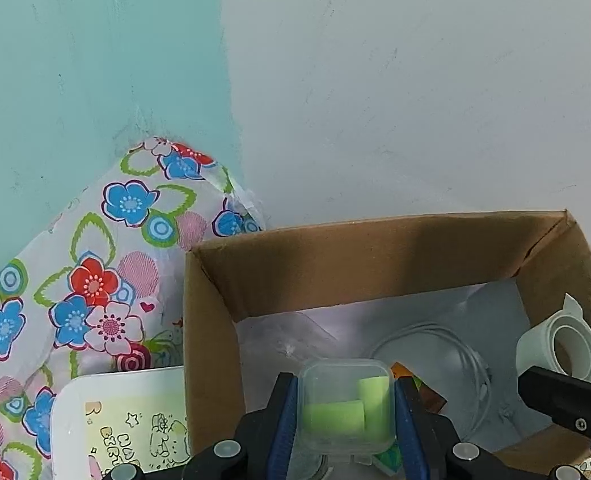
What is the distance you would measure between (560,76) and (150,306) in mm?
442

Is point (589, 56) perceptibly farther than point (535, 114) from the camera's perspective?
No

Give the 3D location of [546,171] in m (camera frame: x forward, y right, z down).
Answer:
(0.239, 0.210, -0.067)

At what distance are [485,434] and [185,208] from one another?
41.2 centimetres

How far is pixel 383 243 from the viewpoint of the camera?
0.596 feet

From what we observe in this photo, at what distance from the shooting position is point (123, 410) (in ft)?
0.84

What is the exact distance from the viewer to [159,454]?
9.27 inches

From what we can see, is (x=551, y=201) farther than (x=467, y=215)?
Yes

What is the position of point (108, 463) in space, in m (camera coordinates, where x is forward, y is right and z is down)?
(0.226, -0.174, 0.184)

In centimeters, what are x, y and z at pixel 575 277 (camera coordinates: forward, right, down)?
(16.6, 17.4, 1.7)

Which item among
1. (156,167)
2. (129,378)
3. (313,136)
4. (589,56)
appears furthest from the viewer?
(156,167)

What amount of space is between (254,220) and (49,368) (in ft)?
1.03

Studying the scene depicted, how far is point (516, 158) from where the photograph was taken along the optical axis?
0.818 feet

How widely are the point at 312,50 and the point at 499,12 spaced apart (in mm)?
161

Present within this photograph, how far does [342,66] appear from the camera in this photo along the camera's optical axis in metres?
0.28

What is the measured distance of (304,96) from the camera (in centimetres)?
32.2

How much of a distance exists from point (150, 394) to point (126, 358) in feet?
0.28

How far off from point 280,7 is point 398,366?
333mm

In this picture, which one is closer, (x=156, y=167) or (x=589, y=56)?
(x=589, y=56)

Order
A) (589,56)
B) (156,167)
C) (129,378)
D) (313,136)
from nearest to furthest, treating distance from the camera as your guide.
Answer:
1. (589,56)
2. (129,378)
3. (313,136)
4. (156,167)

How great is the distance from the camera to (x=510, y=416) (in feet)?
0.77

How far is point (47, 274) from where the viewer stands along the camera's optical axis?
33.5 centimetres

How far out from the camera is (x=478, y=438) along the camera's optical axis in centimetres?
22.8
